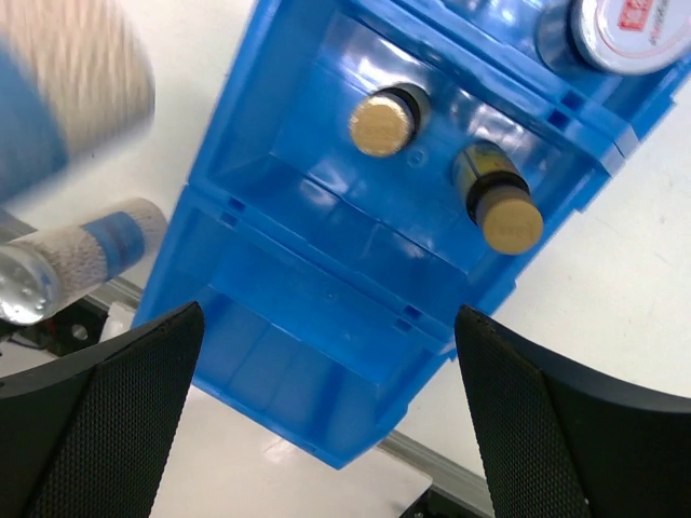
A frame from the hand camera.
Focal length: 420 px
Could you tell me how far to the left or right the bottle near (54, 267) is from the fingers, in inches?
7.8 in left

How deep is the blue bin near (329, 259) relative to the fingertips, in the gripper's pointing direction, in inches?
3.7 in

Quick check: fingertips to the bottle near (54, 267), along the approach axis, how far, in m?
0.100 m

